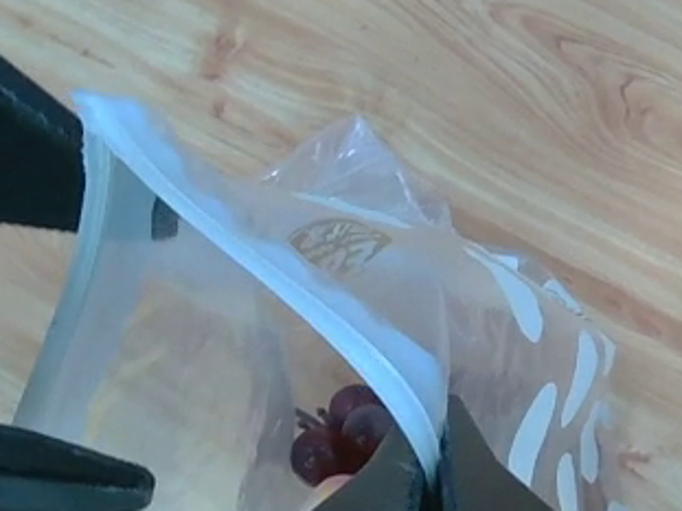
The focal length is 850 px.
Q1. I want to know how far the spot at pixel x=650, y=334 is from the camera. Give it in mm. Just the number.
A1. 381

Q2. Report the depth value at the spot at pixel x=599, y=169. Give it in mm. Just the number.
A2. 407

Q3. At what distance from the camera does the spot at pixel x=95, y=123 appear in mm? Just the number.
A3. 139

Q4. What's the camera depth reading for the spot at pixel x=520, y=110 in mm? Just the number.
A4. 420

